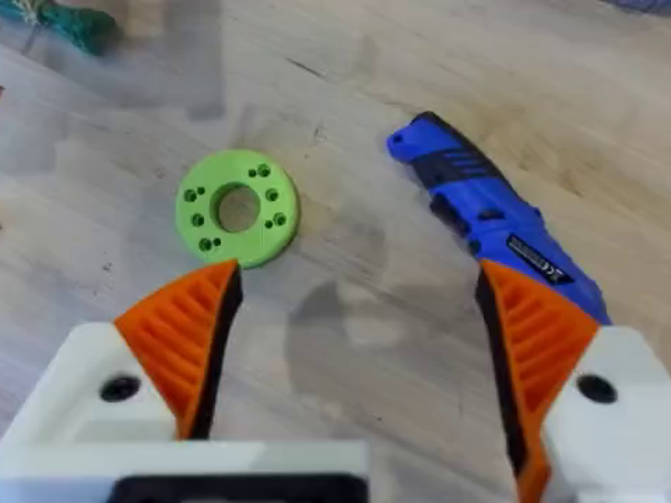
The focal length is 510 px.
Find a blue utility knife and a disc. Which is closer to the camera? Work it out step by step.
Blue utility knife: at (492, 222), depth ≈ 32.3 cm
Disc: at (235, 210), depth ≈ 38.5 cm
Compare the depths: 32.3 < 38.5
Closer: blue utility knife
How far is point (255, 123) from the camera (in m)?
0.395
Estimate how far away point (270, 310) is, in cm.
37.9
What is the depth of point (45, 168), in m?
0.398
